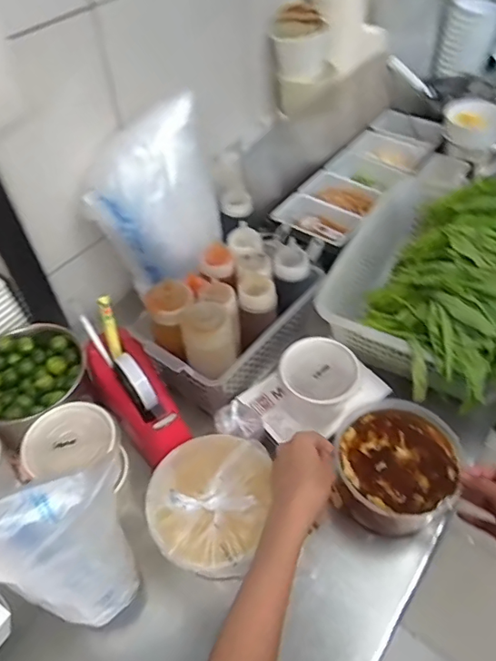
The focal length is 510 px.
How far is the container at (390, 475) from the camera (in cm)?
62.2
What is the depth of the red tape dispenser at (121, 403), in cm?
68.1
